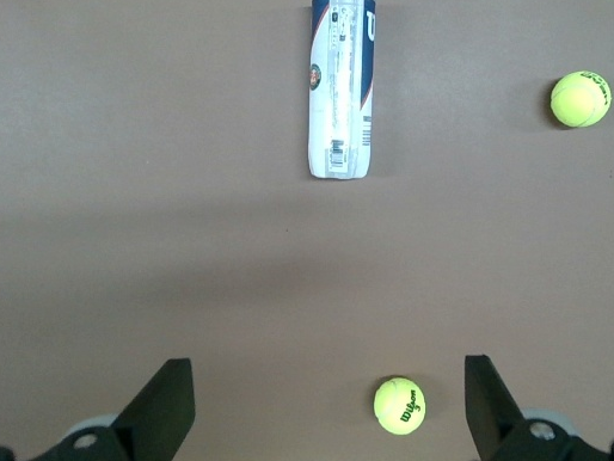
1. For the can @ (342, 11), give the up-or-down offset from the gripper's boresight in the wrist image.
Up: 21.8 centimetres.
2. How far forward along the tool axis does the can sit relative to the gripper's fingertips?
36.2 centimetres.
